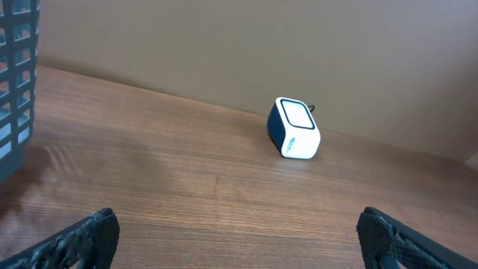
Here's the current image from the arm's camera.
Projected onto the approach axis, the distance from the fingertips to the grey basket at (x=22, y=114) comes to 17.0 cm.
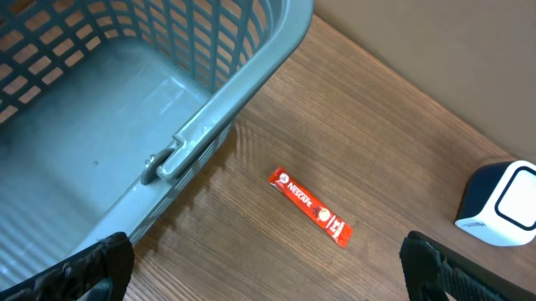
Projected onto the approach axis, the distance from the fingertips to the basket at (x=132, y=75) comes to 35.4 cm.
